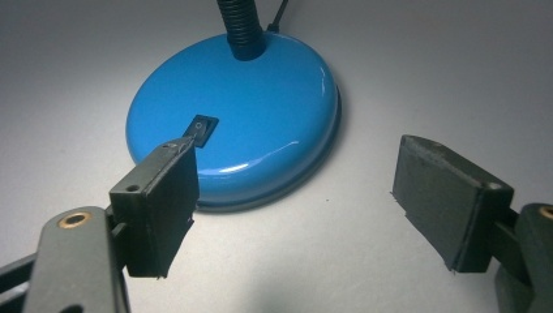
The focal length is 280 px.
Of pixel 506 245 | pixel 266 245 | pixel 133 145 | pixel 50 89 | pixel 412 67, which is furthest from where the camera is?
pixel 50 89

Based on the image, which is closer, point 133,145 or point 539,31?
point 133,145

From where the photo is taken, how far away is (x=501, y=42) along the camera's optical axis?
7.85 inches

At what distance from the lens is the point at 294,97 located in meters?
0.167

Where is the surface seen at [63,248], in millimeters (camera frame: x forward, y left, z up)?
(56, 42, -18)

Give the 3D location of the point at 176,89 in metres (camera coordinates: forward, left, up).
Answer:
(0.184, 0.065, 0.044)

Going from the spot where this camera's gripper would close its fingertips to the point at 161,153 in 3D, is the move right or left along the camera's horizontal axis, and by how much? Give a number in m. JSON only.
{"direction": "left", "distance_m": 0.043}

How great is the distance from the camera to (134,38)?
0.277 meters

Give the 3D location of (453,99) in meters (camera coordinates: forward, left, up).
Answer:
(0.178, -0.112, 0.036)

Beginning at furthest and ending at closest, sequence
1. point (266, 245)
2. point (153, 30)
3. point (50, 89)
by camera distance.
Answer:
point (153, 30), point (50, 89), point (266, 245)

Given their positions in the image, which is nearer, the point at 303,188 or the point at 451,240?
the point at 451,240

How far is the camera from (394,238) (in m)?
0.138

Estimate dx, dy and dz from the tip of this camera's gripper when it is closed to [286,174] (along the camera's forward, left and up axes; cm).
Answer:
(3.8, 0.3, -0.3)

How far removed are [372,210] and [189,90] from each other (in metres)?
0.131

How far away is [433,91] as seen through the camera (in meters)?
0.184

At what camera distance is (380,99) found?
187 mm

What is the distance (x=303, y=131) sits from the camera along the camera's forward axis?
15.4 cm

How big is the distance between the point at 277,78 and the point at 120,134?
0.122 metres

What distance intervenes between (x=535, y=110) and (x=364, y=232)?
129 millimetres

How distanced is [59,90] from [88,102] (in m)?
0.041

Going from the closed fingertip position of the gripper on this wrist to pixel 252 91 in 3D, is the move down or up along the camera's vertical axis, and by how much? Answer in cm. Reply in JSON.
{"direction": "up", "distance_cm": 4.6}

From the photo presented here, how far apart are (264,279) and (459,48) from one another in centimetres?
20.5

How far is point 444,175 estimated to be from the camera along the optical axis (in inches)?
3.01

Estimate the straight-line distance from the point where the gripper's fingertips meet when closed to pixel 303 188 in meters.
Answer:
0.049

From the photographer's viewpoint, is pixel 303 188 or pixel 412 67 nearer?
pixel 303 188

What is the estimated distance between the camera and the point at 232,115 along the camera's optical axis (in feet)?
0.542

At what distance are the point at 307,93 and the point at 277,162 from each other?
1.89 inches
